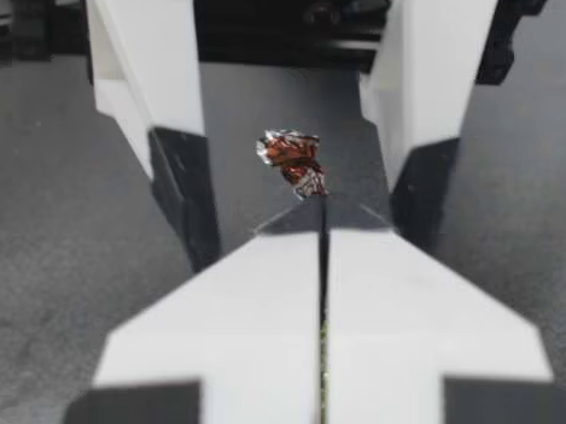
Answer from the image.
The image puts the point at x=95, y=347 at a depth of 41.8 centimeters.
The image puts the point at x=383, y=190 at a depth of 45.1 centimeters.
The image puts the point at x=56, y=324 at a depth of 43.3 centimeters.
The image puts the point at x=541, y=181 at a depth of 43.3 centimeters.
